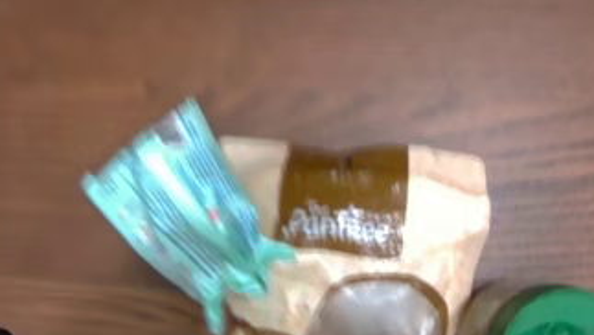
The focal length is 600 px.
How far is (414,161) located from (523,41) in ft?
0.35

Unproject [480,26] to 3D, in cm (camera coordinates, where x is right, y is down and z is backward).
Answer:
(11.2, -8.6, -35.9)

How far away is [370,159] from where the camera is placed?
33.3 centimetres

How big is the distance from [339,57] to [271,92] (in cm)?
4.6

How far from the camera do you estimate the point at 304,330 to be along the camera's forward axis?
30.7cm

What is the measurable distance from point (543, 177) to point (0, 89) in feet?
1.08

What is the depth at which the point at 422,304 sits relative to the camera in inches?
12.49

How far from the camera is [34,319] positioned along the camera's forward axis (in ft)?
1.13

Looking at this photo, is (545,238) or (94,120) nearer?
(545,238)

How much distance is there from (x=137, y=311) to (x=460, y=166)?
200 millimetres

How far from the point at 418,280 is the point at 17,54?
275 mm

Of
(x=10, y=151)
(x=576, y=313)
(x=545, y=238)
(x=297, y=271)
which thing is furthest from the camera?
(x=10, y=151)

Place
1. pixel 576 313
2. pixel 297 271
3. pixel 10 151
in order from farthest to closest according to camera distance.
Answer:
pixel 10 151 > pixel 297 271 > pixel 576 313

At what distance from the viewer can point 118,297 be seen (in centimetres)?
34.5

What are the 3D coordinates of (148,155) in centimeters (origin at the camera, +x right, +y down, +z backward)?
(-8.0, -0.7, -32.4)

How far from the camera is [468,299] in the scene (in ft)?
1.08

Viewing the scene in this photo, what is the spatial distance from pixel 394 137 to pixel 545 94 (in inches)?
3.69

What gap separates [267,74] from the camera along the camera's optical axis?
361mm

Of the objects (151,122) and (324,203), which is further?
(151,122)

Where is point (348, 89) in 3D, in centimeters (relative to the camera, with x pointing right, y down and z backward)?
(3.1, -4.7, -35.7)

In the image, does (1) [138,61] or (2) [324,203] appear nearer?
(2) [324,203]

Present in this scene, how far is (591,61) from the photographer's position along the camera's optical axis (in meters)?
0.35

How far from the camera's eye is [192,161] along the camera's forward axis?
1.049 ft
